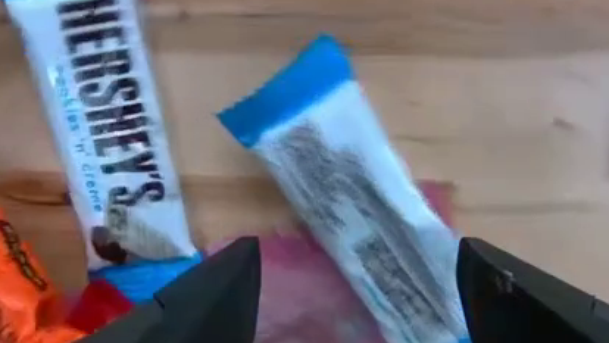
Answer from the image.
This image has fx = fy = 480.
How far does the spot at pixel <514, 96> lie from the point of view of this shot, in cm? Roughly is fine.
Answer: It's about 12 centimeters away.
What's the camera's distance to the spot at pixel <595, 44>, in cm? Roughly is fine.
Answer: The depth is 11 centimeters.
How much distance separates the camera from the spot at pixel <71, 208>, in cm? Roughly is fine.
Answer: Depth: 14 centimeters.
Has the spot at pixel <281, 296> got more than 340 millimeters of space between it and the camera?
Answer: No.
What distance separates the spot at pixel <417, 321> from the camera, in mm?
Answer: Roughly 125 millimeters from the viewpoint.
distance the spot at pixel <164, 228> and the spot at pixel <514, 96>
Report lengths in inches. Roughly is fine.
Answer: It comes to 4 inches.
